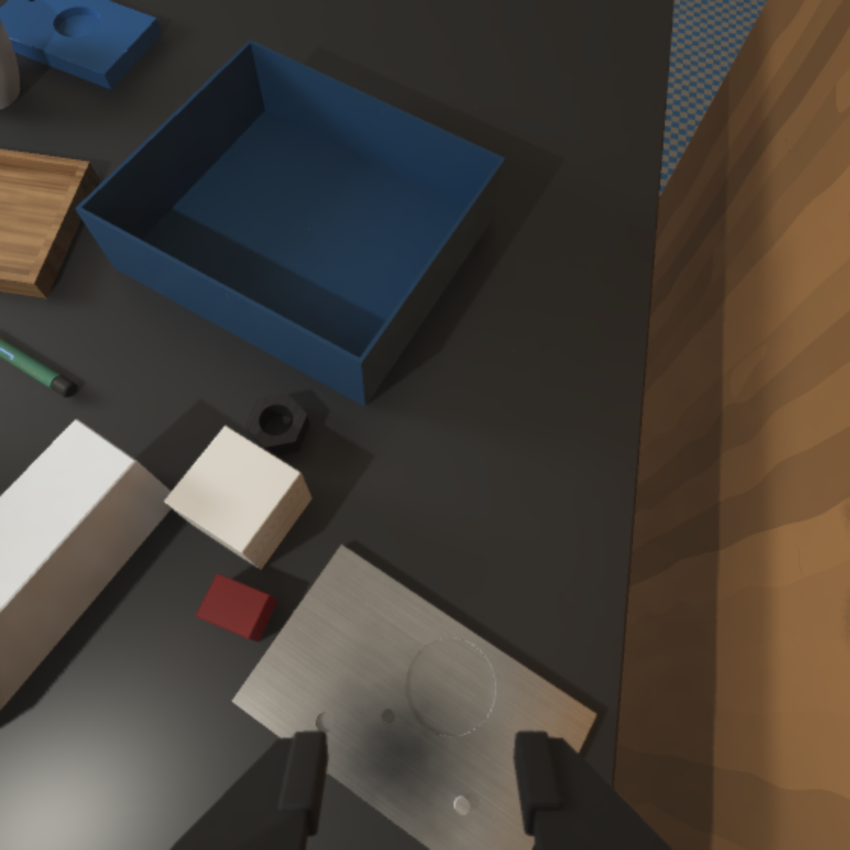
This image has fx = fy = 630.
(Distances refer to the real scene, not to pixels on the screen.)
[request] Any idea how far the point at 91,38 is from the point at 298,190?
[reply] 8.5 in.
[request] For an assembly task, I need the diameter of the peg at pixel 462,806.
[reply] 0.3 in.
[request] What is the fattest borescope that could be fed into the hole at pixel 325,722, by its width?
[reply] 0.4 in.
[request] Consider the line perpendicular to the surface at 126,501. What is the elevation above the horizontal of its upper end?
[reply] 0°.
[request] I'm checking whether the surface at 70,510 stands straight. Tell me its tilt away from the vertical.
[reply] 90°.
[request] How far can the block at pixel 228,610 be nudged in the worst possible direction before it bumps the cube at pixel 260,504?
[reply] 0.5 in.
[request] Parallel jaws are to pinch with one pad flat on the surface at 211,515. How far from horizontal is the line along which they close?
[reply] 90°.
